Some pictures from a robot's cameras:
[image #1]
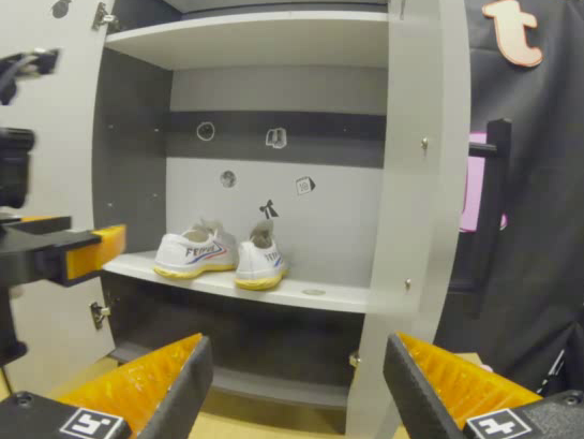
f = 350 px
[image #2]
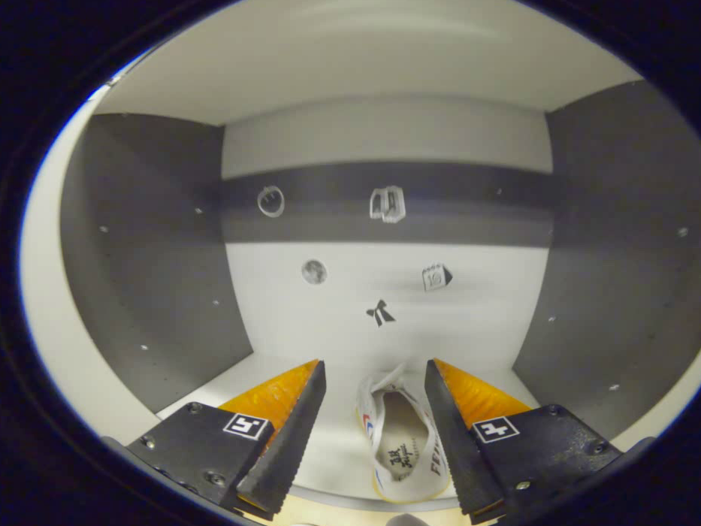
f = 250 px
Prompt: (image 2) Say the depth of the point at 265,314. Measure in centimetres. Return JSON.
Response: {"result_cm": 39.7}

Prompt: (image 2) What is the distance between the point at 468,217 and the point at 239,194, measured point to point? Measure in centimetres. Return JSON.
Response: {"result_cm": 33.4}

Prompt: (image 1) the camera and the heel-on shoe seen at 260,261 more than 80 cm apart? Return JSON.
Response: {"result": false}

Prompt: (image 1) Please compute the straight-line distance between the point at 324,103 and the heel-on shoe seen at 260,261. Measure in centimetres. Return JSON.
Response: {"result_cm": 39.8}

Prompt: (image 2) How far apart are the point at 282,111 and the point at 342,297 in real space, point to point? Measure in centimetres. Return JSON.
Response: {"result_cm": 33.5}

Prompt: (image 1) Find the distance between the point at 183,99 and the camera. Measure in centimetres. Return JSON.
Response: {"result_cm": 73.5}

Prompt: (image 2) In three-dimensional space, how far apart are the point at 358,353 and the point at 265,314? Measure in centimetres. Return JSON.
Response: {"result_cm": 17.8}

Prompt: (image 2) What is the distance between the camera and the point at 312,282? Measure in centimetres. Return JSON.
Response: {"result_cm": 35.5}

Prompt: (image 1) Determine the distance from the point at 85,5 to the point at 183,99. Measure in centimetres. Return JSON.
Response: {"result_cm": 37.5}

